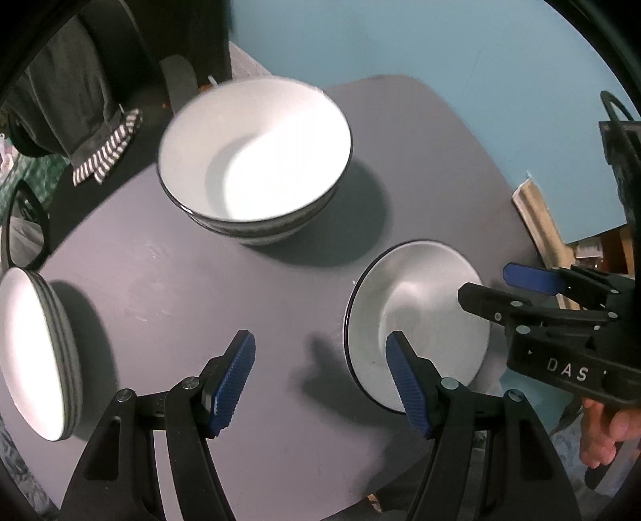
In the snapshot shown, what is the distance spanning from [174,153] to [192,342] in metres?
0.13

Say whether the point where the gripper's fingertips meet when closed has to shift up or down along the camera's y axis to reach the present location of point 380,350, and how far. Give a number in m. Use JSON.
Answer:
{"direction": "down", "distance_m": 0.026}

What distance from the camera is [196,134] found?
5.16 inches

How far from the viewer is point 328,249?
0.19 meters

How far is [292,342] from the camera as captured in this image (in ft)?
0.57

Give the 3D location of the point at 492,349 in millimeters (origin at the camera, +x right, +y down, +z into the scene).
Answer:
(177, 82, 197)

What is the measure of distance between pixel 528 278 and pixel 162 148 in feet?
0.85

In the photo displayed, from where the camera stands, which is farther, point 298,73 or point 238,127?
point 298,73

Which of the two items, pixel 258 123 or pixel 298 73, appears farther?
pixel 298 73

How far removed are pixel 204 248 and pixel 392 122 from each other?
0.23 meters

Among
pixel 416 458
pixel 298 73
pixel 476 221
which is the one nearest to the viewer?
pixel 416 458

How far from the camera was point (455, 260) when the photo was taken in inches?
5.91

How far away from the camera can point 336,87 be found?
22.4cm

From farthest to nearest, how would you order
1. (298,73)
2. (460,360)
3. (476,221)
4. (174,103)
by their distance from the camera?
1. (298,73)
2. (174,103)
3. (476,221)
4. (460,360)

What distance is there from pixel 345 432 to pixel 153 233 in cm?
22.7

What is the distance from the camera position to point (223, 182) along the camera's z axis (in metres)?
0.16

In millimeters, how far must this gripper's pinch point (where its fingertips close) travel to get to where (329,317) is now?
52

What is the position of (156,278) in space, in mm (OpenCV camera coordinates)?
(-129, 7, 165)

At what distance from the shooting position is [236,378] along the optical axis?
0.282 ft

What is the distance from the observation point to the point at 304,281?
18.4cm

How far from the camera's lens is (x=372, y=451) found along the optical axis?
165 millimetres

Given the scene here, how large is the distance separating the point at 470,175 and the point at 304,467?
1.118 feet

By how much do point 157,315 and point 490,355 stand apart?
30.9cm

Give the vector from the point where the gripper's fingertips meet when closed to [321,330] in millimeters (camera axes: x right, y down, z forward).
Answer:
(2, 11, 48)

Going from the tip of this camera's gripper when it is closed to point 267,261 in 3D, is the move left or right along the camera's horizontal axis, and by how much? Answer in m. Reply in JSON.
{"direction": "left", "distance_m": 0.039}

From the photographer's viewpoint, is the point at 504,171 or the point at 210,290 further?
the point at 504,171

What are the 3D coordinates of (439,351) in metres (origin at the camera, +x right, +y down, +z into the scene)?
(0.091, 0.063, 0.164)
